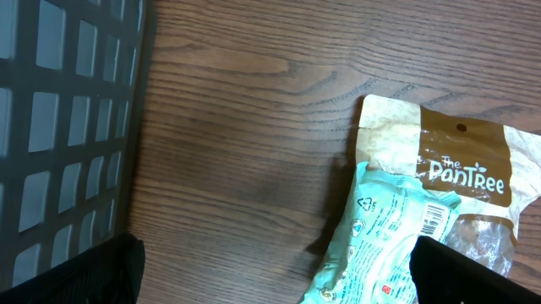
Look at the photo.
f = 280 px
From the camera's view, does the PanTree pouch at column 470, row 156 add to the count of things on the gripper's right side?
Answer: yes
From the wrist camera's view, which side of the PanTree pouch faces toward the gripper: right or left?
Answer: left
